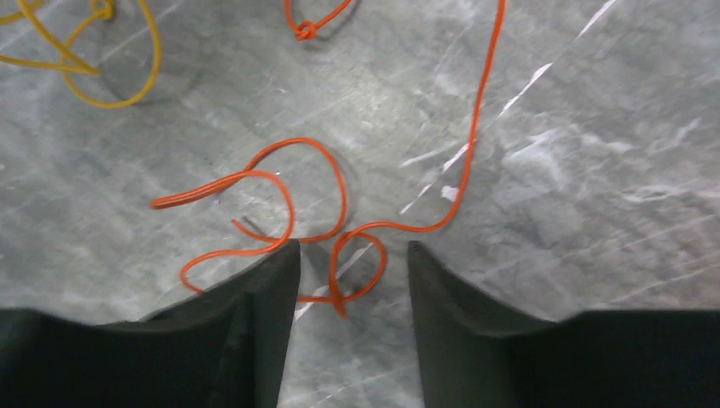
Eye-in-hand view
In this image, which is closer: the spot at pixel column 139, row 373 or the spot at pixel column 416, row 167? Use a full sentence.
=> Between the spot at pixel column 416, row 167 and the spot at pixel column 139, row 373, the nearer to the camera turns out to be the spot at pixel column 139, row 373.
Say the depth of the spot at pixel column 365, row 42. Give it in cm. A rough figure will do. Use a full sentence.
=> The distance from the camera to the spot at pixel column 365, row 42 comes out to 15 cm.
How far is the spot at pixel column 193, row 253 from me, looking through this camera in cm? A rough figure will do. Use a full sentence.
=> From the lens, the spot at pixel column 193, row 253 is about 17 cm away.
